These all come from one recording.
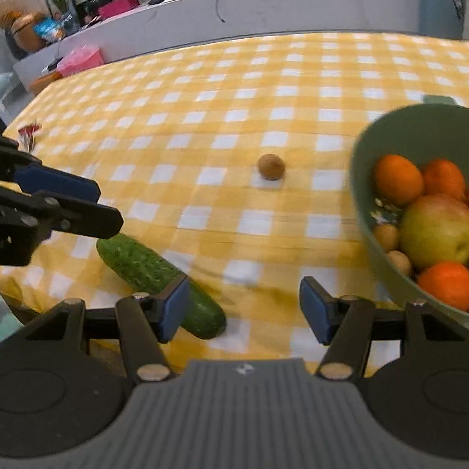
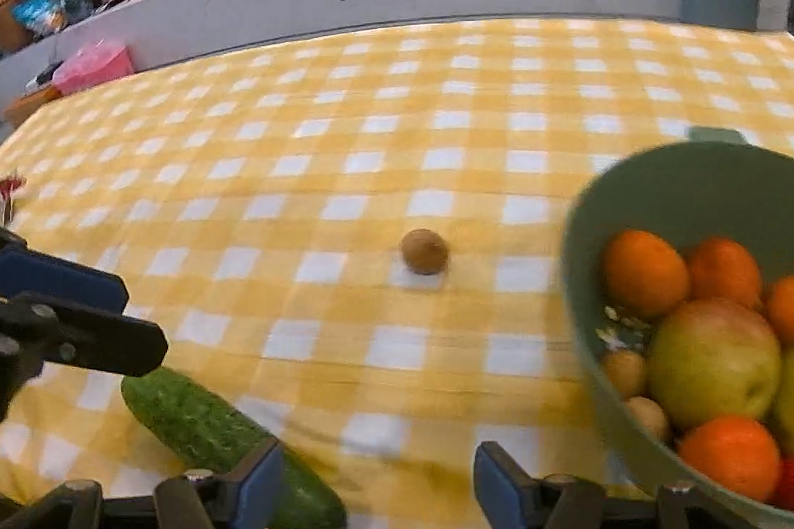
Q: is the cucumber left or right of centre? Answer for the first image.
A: Left
